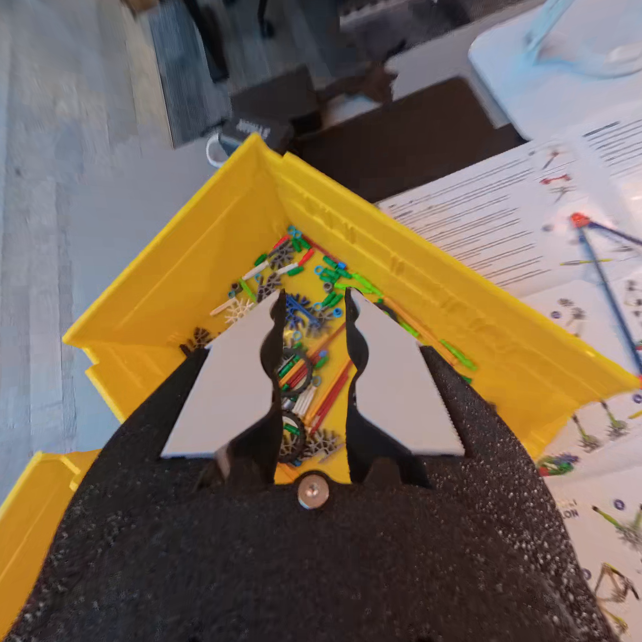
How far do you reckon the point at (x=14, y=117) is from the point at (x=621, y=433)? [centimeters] 277.0
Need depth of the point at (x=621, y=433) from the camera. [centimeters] 20.5
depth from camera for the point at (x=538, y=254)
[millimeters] 243
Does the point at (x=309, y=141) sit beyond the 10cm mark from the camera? yep
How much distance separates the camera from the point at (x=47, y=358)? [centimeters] 117.1
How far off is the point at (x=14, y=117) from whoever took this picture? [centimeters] 158.2
